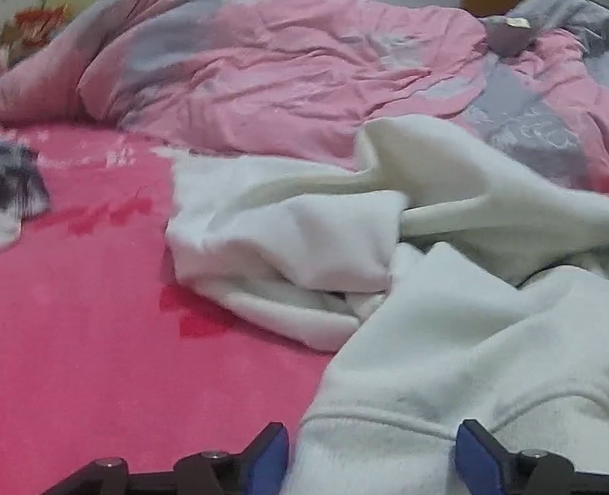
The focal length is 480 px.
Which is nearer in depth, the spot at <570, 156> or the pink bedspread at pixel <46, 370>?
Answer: Of the spot at <570, 156> and the pink bedspread at pixel <46, 370>, the lower depth value goes to the pink bedspread at pixel <46, 370>.
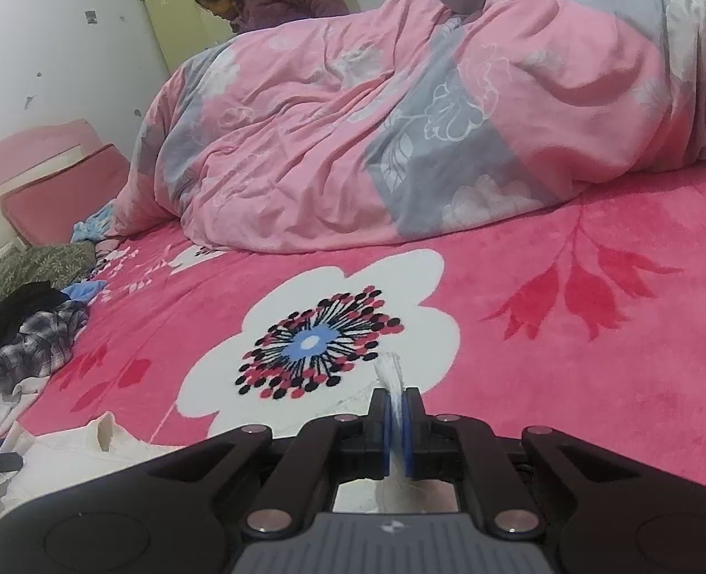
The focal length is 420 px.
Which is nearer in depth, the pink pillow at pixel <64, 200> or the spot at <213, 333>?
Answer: Of the pink pillow at pixel <64, 200> and the spot at <213, 333>, the lower depth value goes to the spot at <213, 333>.
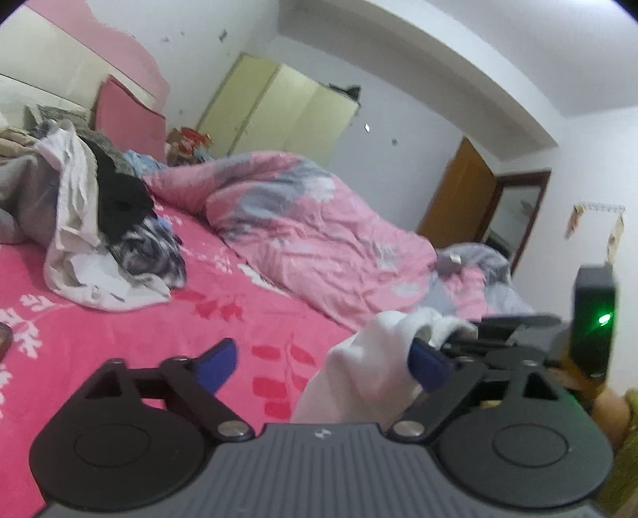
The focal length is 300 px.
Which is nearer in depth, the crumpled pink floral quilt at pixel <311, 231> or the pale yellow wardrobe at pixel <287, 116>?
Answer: Of the crumpled pink floral quilt at pixel <311, 231> and the pale yellow wardrobe at pixel <287, 116>, the lower depth value goes to the crumpled pink floral quilt.
